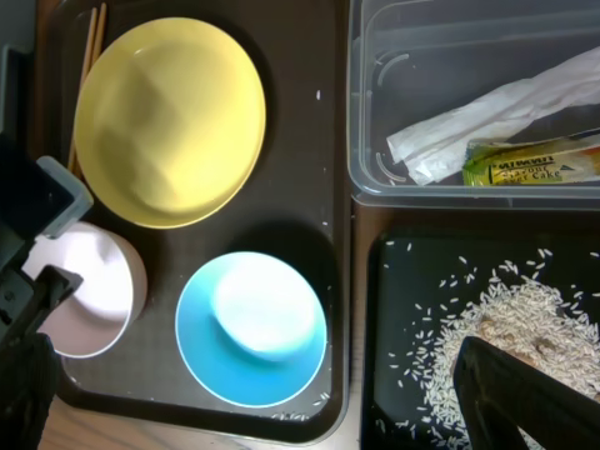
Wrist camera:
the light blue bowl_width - 11.9 centimeters
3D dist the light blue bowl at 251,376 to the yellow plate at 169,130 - 23.1 centimeters
